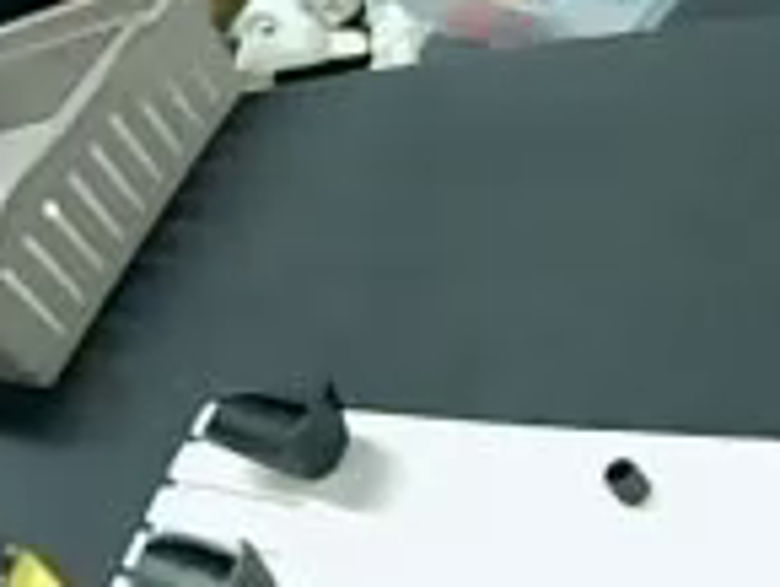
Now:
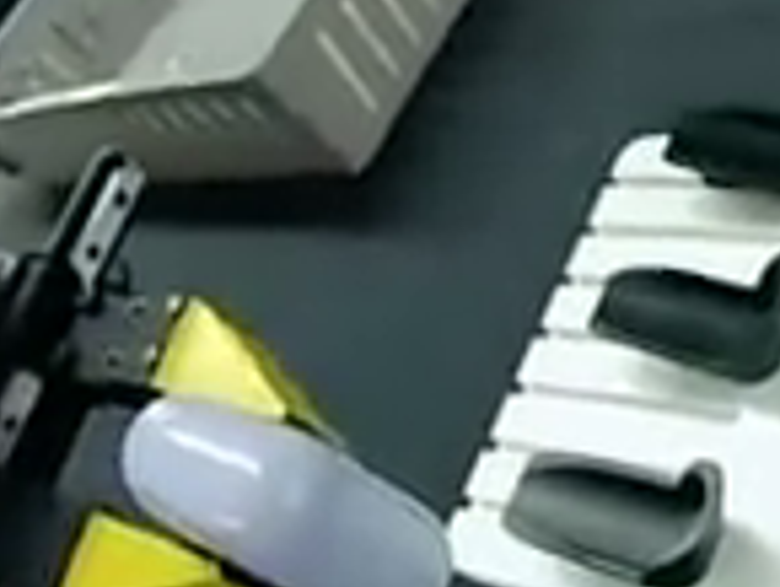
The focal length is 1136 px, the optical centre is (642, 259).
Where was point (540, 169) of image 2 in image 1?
[165, 403]
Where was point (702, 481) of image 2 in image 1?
out of view
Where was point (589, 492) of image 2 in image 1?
out of view
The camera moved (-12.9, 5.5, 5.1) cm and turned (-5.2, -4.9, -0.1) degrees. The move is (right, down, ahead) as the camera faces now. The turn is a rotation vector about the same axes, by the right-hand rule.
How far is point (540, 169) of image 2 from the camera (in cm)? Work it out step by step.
Match in image 1: (165, 403)
Lens distortion: too large to triangulate
Depth ≈ 42.5 cm
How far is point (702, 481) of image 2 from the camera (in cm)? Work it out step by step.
Match in image 1: out of view, so can't triangulate
Depth ≈ 26.3 cm
